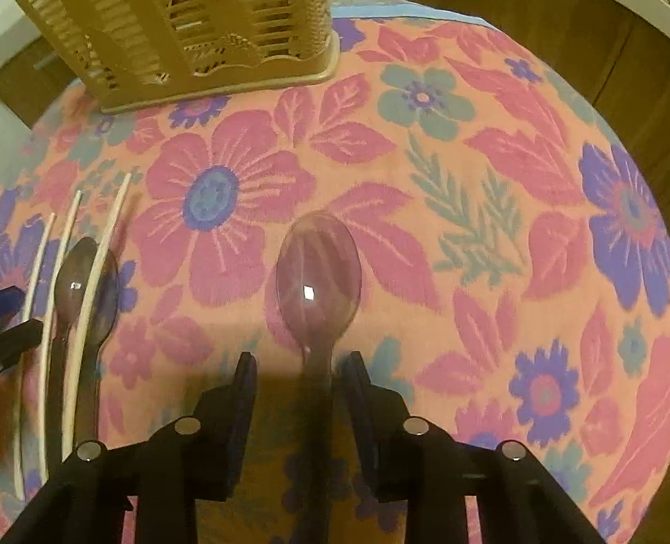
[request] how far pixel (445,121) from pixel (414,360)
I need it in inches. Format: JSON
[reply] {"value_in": 5.1}
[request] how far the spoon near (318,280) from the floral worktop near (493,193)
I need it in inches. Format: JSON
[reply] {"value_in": 3.9}
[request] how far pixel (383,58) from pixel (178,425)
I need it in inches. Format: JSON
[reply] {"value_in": 9.0}
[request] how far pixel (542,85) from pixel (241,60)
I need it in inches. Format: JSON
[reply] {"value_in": 8.3}
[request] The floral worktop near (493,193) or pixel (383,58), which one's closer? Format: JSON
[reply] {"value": "floral worktop near (493,193)"}
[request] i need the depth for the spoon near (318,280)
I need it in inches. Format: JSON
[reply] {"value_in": 5.3}
